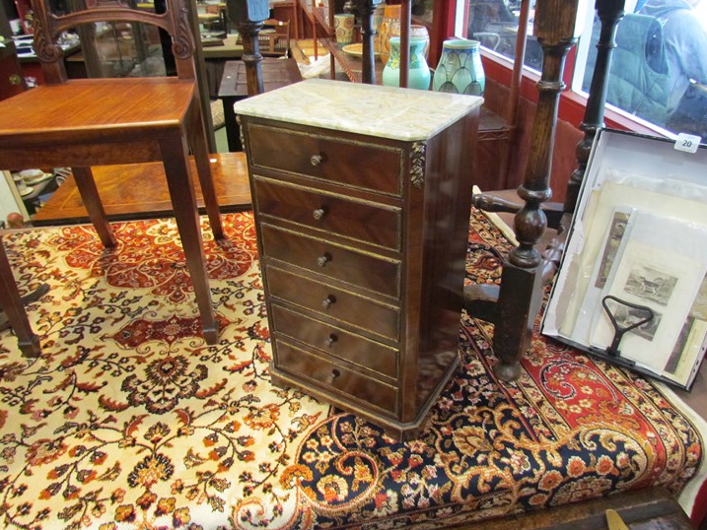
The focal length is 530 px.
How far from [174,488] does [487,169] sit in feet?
5.69

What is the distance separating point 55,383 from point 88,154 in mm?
545

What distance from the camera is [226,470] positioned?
3.29 feet

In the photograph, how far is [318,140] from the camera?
2.81 ft

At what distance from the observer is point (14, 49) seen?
3027 mm

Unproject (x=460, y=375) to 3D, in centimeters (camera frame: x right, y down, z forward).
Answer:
(25, 26, 122)

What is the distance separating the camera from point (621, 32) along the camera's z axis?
157 centimetres

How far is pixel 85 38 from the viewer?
9.07 feet

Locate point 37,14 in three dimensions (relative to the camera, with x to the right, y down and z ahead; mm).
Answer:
(-881, -701, 1477)

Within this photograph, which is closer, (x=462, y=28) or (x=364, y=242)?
(x=364, y=242)

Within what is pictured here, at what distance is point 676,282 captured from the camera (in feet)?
3.59

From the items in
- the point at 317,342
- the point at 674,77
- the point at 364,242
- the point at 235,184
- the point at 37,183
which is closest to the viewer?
the point at 364,242

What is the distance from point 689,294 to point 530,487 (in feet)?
1.68

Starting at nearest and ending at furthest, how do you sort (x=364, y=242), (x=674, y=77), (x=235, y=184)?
(x=364, y=242), (x=674, y=77), (x=235, y=184)

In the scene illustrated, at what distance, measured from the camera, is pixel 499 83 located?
210cm

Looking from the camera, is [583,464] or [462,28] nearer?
[583,464]

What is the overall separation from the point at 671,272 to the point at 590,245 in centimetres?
17

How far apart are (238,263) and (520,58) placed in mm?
1169

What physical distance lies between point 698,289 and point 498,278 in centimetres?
56

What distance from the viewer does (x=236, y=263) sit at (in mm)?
1709

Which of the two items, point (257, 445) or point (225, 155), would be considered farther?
point (225, 155)

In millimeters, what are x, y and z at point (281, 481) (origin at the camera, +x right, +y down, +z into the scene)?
(-133, 401, 977)

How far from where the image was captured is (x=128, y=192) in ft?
7.08
